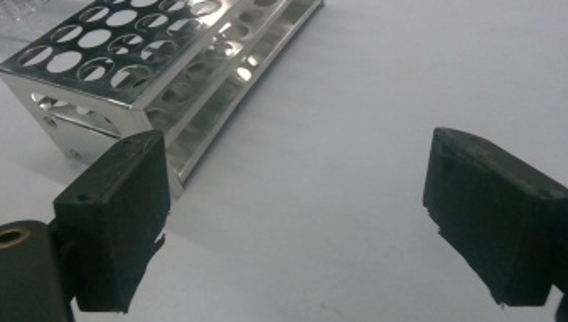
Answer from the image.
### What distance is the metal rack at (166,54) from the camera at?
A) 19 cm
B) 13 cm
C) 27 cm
A) 19 cm

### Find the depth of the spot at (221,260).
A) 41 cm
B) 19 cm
B) 19 cm

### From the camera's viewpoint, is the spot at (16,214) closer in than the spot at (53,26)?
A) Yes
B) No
A) Yes

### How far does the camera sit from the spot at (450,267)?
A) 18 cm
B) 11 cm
A) 18 cm

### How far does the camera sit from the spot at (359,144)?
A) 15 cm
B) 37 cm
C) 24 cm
C) 24 cm

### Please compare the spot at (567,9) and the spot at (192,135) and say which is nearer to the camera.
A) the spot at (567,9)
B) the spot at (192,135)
B) the spot at (192,135)

